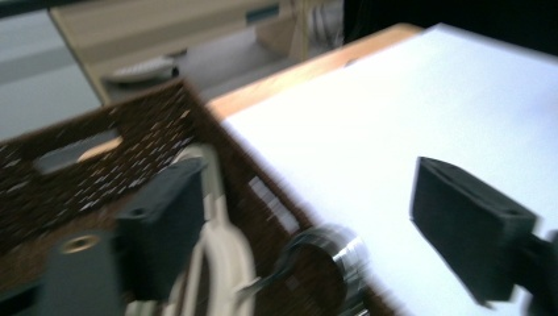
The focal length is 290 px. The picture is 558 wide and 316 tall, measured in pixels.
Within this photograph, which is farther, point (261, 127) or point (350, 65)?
point (350, 65)

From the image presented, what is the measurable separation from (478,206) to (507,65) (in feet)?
2.02

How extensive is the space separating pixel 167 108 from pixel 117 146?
0.235ft

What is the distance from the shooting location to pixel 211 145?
1.094ft

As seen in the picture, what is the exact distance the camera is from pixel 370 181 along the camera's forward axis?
353mm

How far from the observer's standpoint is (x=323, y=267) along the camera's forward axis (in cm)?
20.3

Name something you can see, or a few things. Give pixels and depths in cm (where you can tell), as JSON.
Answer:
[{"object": "basket", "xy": [79, 178], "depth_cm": 32.2}, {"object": "cream handle", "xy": [220, 242]}]

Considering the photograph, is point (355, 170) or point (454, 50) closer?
point (355, 170)

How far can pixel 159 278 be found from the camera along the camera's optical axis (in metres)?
0.07

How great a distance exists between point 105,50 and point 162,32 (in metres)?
0.26

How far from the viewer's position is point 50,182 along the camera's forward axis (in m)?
0.31

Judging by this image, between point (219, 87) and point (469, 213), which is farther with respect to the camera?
point (219, 87)

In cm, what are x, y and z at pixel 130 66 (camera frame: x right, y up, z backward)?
(-69.1, 42.7, -132.3)

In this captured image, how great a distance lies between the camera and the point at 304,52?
1805mm

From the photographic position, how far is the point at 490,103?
0.45 metres

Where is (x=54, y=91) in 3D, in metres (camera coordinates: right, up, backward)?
(-0.926, 0.275, -1.167)

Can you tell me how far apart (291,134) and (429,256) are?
0.24 meters

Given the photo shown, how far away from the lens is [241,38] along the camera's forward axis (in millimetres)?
2204
